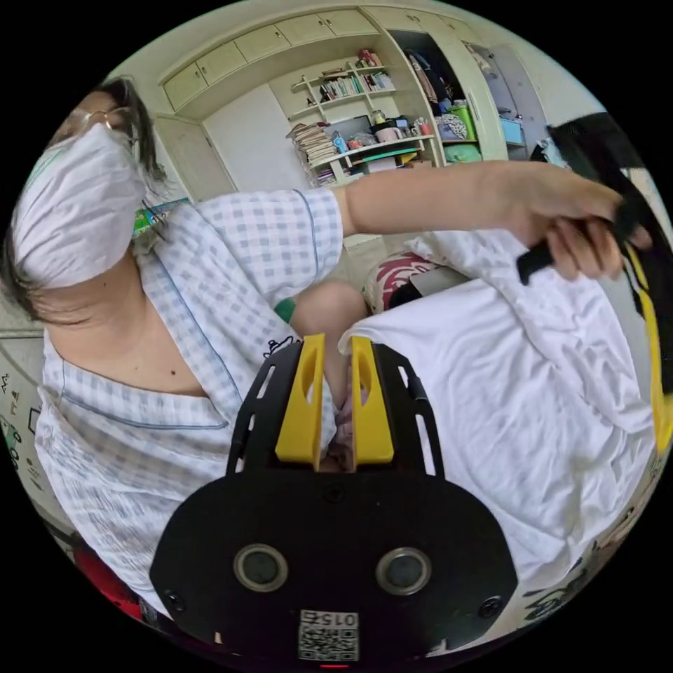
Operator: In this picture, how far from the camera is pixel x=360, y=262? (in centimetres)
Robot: ~166.5 cm
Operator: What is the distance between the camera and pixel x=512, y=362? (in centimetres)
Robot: ~17.1 cm
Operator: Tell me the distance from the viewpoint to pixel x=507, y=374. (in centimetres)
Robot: ~16.7 cm
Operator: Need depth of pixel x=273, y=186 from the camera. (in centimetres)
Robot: ~200.4 cm
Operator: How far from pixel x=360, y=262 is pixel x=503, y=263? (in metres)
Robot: ~1.506 m
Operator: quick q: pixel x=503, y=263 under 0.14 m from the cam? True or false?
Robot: False
